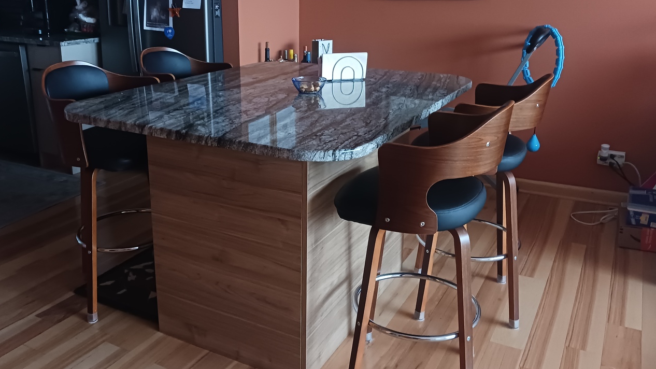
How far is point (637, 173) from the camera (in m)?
3.319
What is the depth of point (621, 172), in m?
3.346
